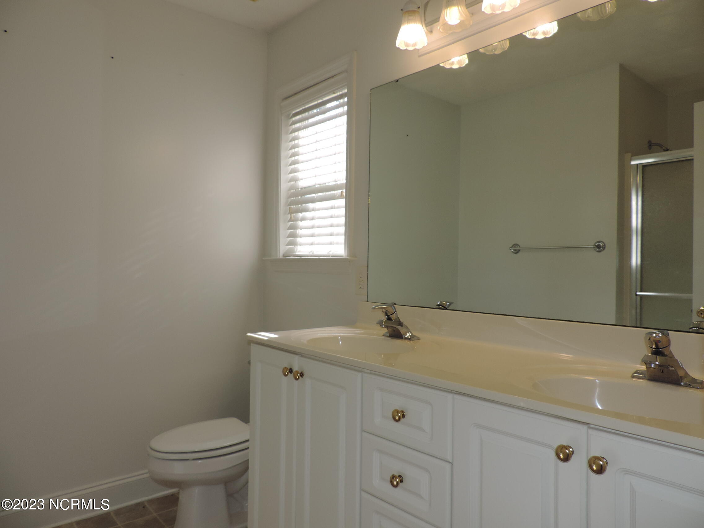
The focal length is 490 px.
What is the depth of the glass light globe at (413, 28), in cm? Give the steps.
Endpoints: (411, 0), (411, 50)
Actual span ~ 18.1 cm
Apparent span = 50 - 0 = 50 px
Distance from the camera = focal length * actual span / apparent span = 490 * 18.1 / 50 = 177.4 cm
